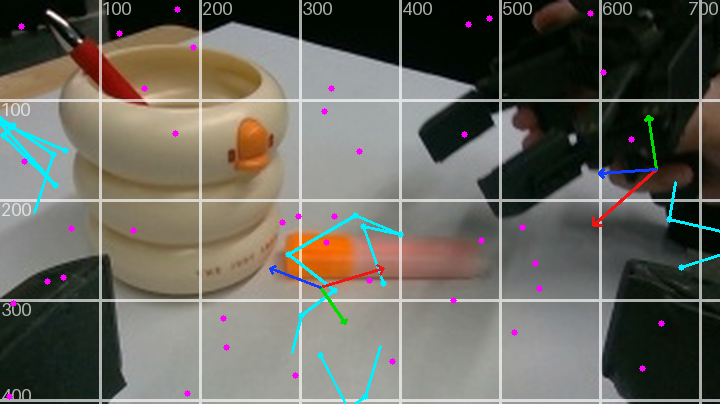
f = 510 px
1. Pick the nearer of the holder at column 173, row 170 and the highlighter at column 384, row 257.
holder
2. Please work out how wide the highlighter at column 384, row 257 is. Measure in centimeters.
2.3
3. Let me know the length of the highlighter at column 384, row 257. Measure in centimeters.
11.5
